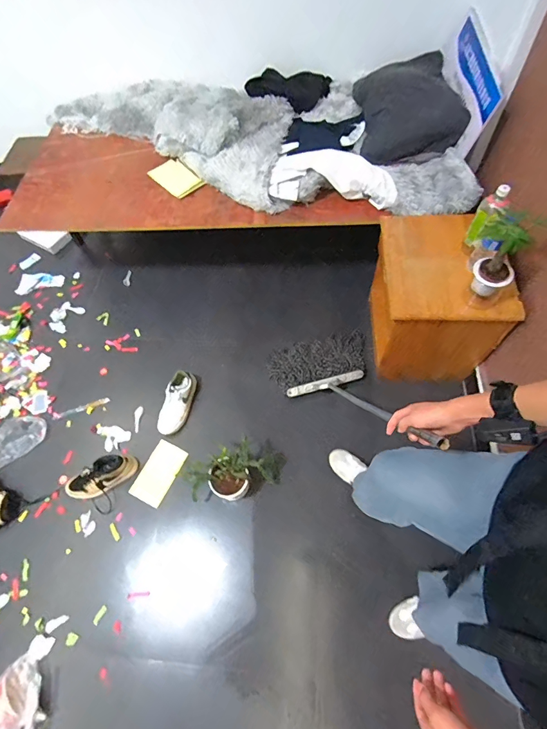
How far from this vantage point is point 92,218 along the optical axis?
143.0 cm

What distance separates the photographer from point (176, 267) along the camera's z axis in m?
1.71

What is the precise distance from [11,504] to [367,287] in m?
1.57

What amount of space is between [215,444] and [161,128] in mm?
1283

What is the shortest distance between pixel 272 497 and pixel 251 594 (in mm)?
310

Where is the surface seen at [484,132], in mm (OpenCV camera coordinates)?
(669, -734, 1170)

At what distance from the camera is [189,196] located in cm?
143.3

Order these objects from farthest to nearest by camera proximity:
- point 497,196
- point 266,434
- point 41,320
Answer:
point 41,320 > point 266,434 > point 497,196

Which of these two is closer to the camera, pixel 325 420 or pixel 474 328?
pixel 474 328

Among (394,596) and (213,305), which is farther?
(213,305)

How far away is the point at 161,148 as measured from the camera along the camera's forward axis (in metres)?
1.49

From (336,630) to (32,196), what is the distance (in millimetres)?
1923

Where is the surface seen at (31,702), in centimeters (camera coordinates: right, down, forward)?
(-70.2, 98.1, 107.1)

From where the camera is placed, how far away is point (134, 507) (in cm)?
133.9

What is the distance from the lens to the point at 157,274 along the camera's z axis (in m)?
1.73

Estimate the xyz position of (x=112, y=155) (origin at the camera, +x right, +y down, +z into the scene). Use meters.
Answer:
(-0.654, -0.853, 1.507)

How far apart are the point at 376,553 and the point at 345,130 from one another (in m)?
1.56

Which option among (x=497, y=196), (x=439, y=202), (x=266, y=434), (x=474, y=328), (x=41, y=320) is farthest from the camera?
(x=41, y=320)

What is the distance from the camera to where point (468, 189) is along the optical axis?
1.27m

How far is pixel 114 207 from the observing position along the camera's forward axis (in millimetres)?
1433

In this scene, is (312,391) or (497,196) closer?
(497,196)

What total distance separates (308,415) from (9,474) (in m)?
1.16

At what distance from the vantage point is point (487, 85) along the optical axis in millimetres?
1137
